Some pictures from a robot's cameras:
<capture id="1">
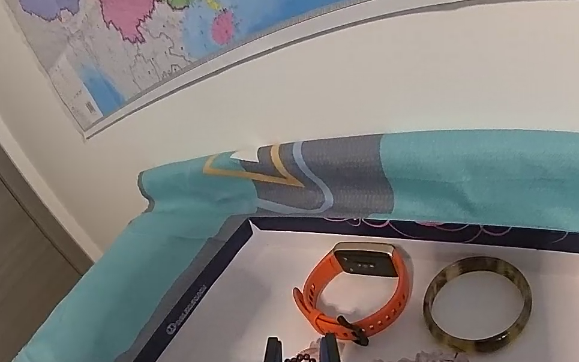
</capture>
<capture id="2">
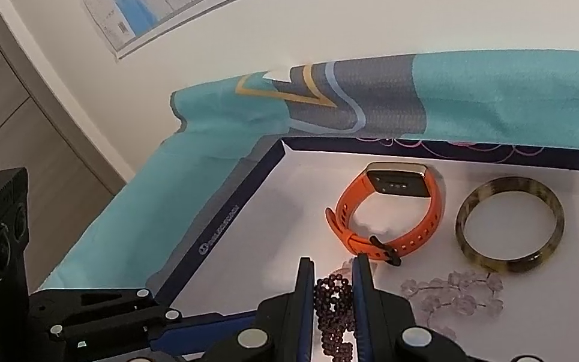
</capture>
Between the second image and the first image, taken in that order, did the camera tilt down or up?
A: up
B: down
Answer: A
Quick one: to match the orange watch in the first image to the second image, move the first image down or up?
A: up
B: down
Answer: A
